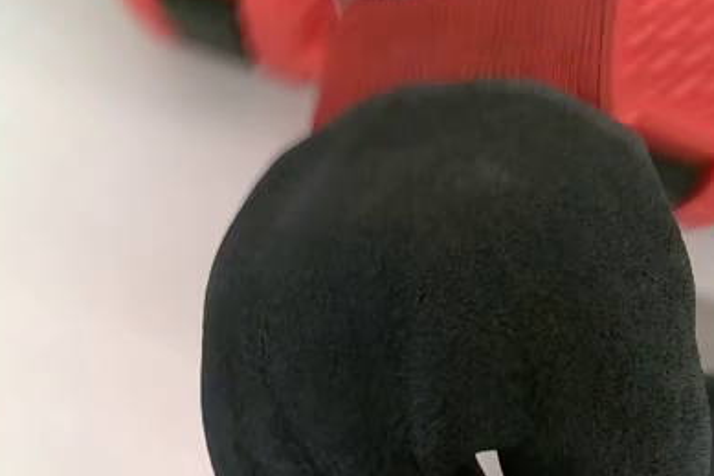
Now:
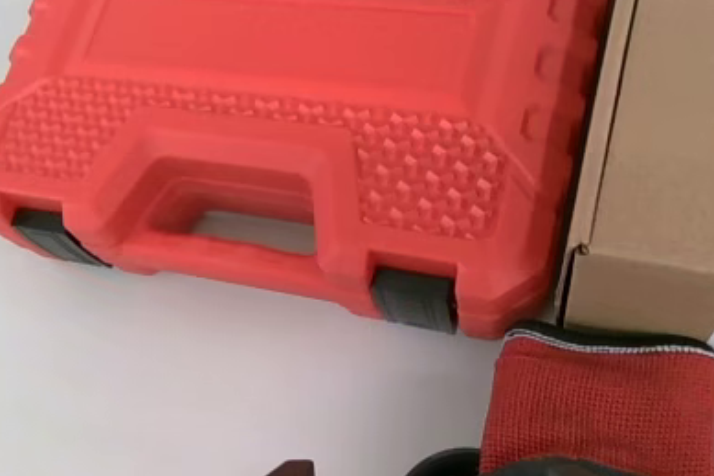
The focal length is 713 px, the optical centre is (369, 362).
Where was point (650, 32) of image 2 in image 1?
out of view
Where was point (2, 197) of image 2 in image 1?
out of view
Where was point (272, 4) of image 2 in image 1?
out of view
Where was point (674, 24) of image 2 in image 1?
out of view
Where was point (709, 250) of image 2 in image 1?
out of view
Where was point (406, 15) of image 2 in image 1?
out of view
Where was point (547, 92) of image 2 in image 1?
out of view
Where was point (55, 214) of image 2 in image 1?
out of view
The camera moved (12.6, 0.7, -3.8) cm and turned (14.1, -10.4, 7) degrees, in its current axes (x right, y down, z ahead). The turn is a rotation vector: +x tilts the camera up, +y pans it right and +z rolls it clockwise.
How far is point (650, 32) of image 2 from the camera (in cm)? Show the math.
Same point in image 1: out of view, so can't triangulate
Depth by eye ≈ 23.3 cm
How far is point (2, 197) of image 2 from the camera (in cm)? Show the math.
Same point in image 1: out of view, so can't triangulate
Depth by eye ≈ 32.0 cm
